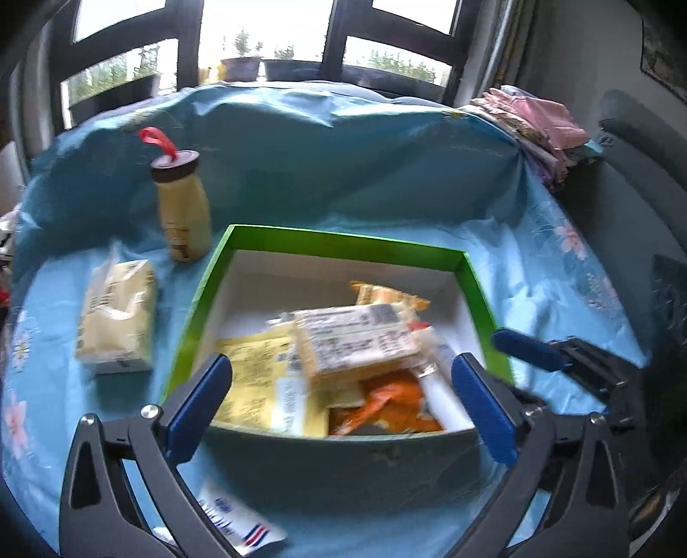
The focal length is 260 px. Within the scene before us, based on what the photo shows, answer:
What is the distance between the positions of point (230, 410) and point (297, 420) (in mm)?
62

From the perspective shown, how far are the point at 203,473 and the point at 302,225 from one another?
34.1 centimetres

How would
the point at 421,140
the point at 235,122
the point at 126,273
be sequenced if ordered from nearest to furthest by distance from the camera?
1. the point at 126,273
2. the point at 235,122
3. the point at 421,140

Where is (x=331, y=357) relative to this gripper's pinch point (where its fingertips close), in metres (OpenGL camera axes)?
(-0.009, -0.016, -0.039)

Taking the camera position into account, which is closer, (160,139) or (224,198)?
(160,139)

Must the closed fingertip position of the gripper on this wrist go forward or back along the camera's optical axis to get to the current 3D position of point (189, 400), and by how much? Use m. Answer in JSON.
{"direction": "back", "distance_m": 0.059}

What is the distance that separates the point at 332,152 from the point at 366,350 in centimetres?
33.1

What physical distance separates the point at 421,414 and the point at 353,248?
0.595 ft

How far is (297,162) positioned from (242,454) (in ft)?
1.284

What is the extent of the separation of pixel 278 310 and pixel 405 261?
0.154 meters

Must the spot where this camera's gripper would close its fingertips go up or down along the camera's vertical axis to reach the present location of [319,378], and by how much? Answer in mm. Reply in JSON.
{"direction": "down", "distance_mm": 30}

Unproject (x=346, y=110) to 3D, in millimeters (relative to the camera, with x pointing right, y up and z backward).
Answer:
(2, 292, -385)

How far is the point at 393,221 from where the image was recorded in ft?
1.389

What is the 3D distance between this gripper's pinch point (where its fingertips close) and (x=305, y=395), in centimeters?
6.6

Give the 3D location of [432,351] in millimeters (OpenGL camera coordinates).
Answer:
(69, -56, -196)

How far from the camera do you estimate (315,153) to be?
0.382m

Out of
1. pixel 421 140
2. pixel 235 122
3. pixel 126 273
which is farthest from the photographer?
pixel 421 140

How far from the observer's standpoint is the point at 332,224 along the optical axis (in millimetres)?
388

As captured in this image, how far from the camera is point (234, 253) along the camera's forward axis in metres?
0.273

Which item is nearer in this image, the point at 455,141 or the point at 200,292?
the point at 200,292

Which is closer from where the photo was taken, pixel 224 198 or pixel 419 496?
pixel 419 496

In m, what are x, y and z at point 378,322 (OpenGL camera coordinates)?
(0.026, -0.033, -0.202)

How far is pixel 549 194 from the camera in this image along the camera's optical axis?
1.607 ft

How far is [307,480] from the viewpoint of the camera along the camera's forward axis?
16.6 centimetres

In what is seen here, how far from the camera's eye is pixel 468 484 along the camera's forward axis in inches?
6.57

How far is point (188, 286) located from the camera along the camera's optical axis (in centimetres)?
27.7

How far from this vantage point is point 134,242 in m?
0.300
